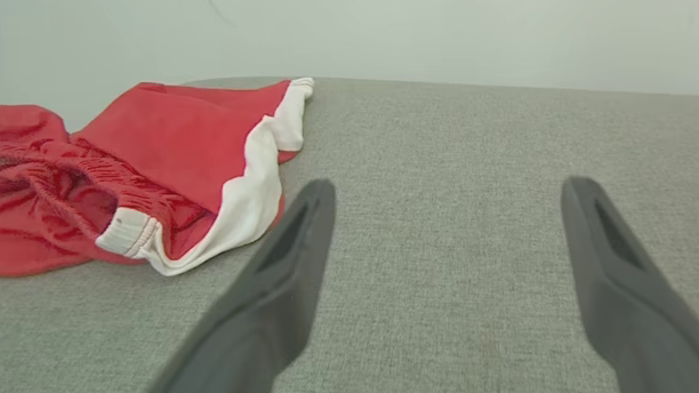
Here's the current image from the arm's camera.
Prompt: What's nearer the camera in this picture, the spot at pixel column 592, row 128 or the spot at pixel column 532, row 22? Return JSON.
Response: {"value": "spot at pixel column 592, row 128"}

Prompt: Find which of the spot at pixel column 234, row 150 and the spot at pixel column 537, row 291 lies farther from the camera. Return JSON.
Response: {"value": "spot at pixel column 234, row 150"}

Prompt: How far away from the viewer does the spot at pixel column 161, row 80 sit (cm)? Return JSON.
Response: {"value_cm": 72.6}

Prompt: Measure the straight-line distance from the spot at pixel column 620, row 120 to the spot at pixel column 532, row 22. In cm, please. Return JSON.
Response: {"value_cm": 25.1}

